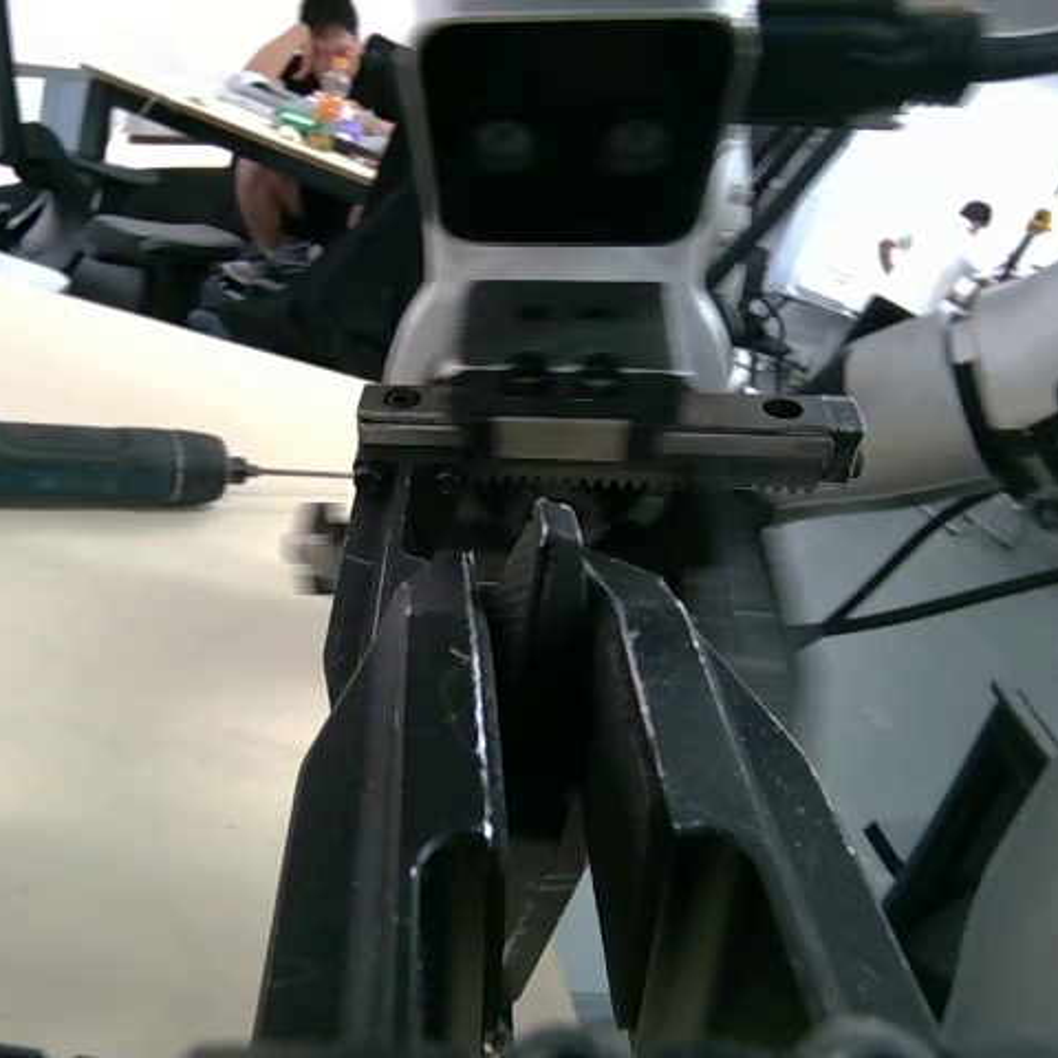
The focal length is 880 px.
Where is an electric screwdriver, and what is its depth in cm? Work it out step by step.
Location: (36, 461)
Opposite edges: (90, 508), (92, 427)
Apparent span = sqrt((92 - 90)^2 + (508 - 427)^2) = 81 px
Actual span ≈ 3.9 cm
Distance from the camera = focal length * actual span / apparent span = 880 * 3.9 / 81 = 42.4 cm
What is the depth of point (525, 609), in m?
0.08
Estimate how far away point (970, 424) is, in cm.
26.9
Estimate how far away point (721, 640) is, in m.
0.12
